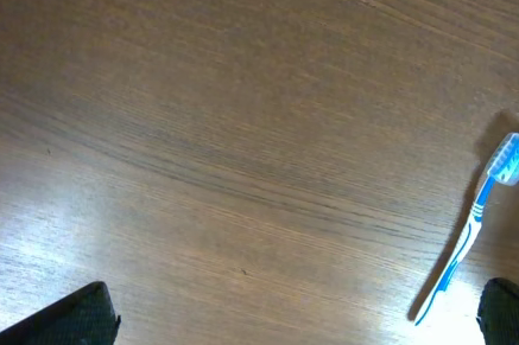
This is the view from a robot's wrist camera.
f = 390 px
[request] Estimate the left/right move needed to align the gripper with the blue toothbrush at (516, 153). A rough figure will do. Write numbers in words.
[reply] right fifteen centimetres
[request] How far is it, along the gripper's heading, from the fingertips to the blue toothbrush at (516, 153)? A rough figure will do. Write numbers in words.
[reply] eighteen centimetres
